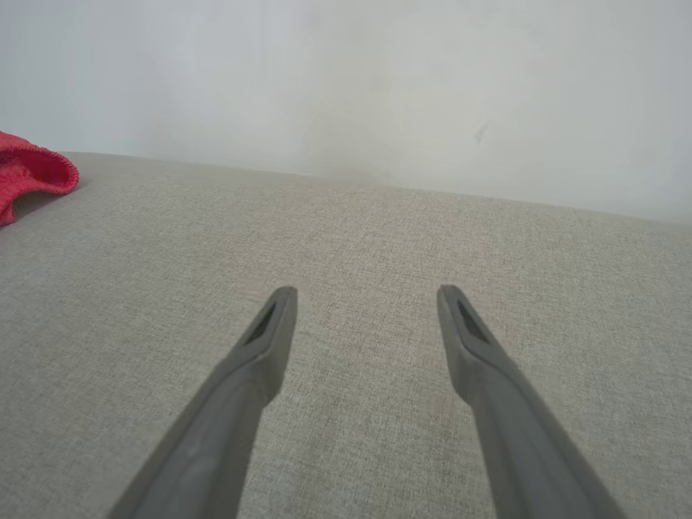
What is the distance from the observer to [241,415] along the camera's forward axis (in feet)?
0.235

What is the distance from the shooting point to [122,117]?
1.945 ft

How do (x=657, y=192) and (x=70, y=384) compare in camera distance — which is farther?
(x=657, y=192)

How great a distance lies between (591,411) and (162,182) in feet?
1.230

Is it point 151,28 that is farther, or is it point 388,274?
point 151,28

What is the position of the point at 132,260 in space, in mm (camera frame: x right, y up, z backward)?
(-142, -1, -246)

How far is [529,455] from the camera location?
58 millimetres

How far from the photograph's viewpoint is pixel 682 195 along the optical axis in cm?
34.9

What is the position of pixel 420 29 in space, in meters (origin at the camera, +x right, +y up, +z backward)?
(0.076, 0.238, -0.352)

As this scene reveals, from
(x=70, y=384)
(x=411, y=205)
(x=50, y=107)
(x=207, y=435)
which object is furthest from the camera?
(x=50, y=107)

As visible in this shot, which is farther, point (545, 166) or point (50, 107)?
point (50, 107)

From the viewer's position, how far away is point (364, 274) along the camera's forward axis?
21.7 cm

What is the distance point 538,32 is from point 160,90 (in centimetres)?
50.2

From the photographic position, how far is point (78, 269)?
0.798ft

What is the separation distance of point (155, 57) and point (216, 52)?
0.346 feet

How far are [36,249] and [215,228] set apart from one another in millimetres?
132

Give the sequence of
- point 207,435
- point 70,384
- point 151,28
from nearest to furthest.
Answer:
point 207,435 → point 70,384 → point 151,28

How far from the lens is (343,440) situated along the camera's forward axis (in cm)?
14.6

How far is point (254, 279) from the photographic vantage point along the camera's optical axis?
22.1cm

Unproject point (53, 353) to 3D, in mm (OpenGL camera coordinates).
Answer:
(-153, -49, -193)

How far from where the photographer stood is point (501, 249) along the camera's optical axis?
227 mm

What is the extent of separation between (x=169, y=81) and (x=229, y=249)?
400 mm

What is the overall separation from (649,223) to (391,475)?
272 millimetres
